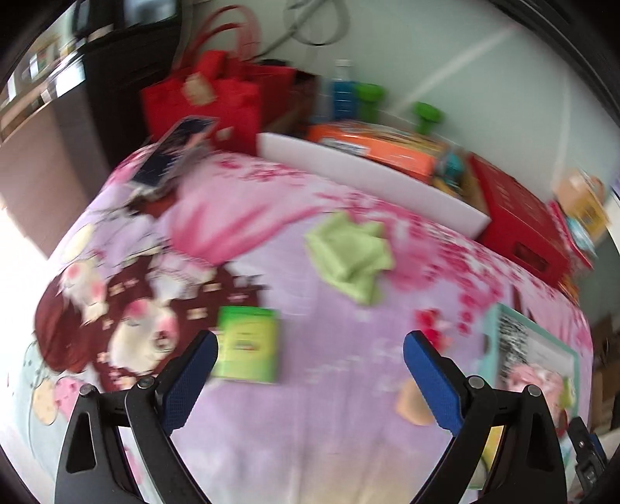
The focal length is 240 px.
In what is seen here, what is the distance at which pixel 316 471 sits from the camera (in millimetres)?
143

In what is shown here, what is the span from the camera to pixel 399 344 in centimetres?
21.9

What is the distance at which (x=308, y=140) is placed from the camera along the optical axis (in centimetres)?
39.9

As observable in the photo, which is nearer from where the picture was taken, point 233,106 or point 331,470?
point 331,470

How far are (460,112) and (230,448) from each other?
740 mm

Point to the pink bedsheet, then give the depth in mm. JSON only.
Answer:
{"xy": [310, 427], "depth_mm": 166}

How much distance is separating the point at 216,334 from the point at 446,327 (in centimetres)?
24.3

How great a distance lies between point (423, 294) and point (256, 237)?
0.203 metres

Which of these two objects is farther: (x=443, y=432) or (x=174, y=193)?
(x=174, y=193)

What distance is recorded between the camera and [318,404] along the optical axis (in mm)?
178

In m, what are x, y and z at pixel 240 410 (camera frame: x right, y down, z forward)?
(-0.057, 0.119, 0.165)

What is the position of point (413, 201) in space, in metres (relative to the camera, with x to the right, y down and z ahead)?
(0.163, -0.103, 0.338)

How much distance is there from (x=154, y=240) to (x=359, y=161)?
300mm

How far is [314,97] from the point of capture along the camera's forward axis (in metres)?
0.494

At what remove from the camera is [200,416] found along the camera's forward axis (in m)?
0.156

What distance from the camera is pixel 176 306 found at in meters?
0.205

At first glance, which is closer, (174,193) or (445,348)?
(445,348)

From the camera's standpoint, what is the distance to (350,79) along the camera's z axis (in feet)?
1.418
